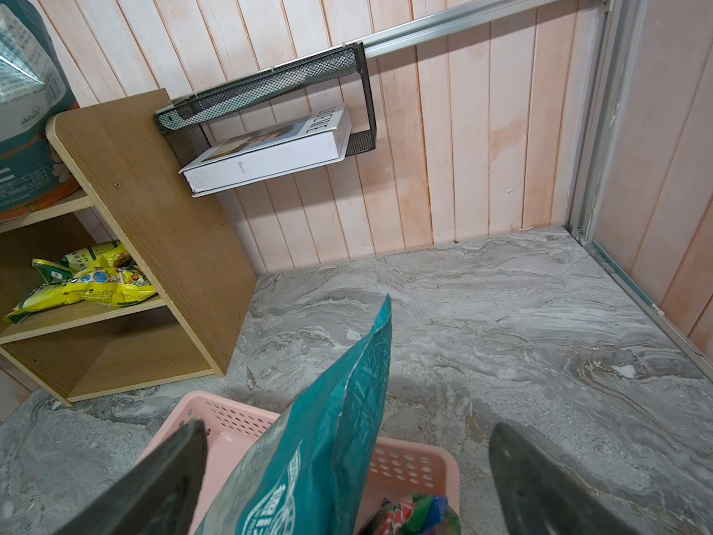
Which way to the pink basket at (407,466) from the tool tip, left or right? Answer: Right.
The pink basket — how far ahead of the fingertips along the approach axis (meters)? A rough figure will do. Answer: 0.12 meters.
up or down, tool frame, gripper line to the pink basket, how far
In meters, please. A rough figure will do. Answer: Down: 0.21 meters.
